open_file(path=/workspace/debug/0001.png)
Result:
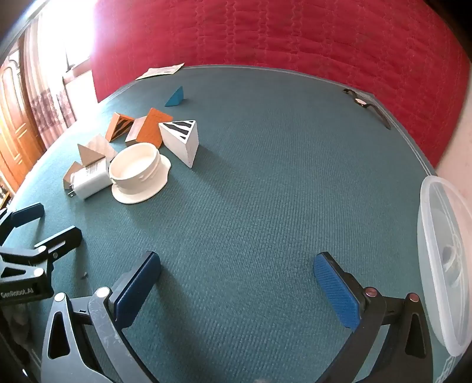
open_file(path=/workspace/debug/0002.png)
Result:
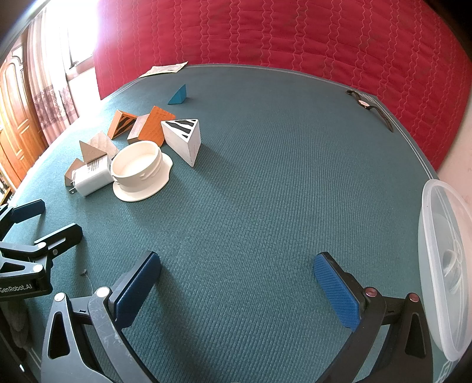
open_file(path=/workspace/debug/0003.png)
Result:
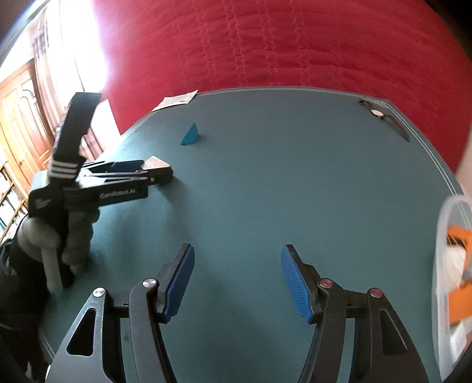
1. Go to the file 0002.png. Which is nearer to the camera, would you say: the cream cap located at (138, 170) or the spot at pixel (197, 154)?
the cream cap located at (138, 170)
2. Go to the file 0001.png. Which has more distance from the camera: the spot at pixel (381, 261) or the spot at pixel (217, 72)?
the spot at pixel (217, 72)
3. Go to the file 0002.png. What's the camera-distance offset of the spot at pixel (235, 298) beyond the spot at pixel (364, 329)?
5.6cm
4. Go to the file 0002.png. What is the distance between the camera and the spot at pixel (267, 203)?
13.9cm
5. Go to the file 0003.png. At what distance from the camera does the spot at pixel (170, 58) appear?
47.9cm
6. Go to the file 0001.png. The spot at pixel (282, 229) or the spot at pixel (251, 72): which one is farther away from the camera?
the spot at pixel (251, 72)
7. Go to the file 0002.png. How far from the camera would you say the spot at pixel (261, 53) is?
41.8cm
